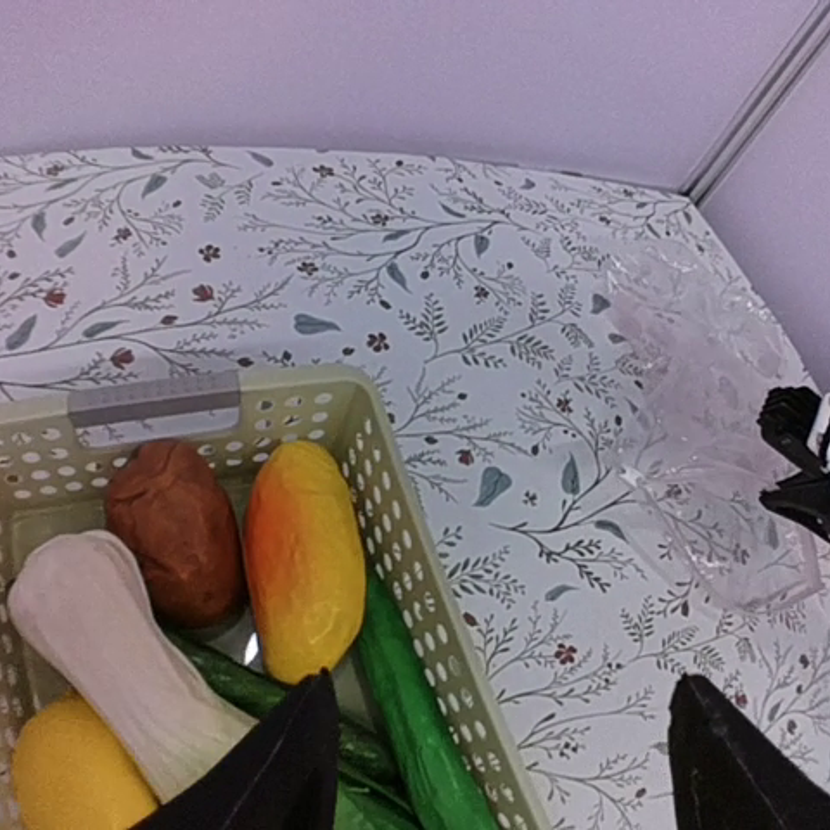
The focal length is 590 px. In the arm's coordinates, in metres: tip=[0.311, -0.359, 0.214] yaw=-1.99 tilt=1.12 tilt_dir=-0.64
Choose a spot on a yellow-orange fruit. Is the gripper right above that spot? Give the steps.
Yellow-orange fruit: at (300, 552)
Going straight down, the gripper lands at: (329, 743)
Offset right in the picture ≈ -0.030 m
Offset up in the picture ≈ 0.077 m
Picture right, in the arm's axes = (cos(yaw), sin(yaw)) = (cos(-1.99), sin(-1.99)) = (-0.407, -0.913)
Picture up, in the arm's axes = (-sin(yaw), cos(yaw)) = (0.913, -0.407)
Move = offset right · picture right + offset up · picture up = -0.030 · (-0.407, -0.913) + 0.077 · (0.913, -0.407) = (0.083, -0.004) m
Goal = tip + move = (0.311, -0.359) + (0.083, -0.004) = (0.394, -0.363) m
Distance to move = √(0.083² + (-0.004)²) = 0.083 m
Lined up (within 0.02 m)? 0.083 ≥ 0.02, so no
